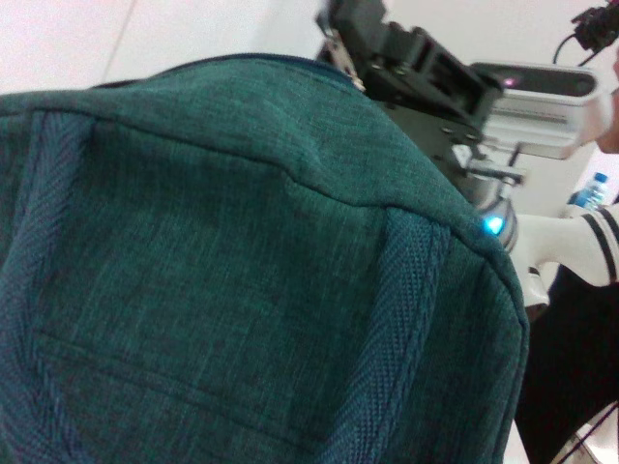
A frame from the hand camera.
Say whether point x=129, y=20 is located less than 300 mm from the camera that shot this. Answer yes or no.

no

Looking at this photo, would you say point x=148, y=61 is nearer to the camera than point x=554, y=200? Answer yes or no.

yes

how far away is point x=61, y=38 from the camera in this shot
(Unit: millimetres)

543

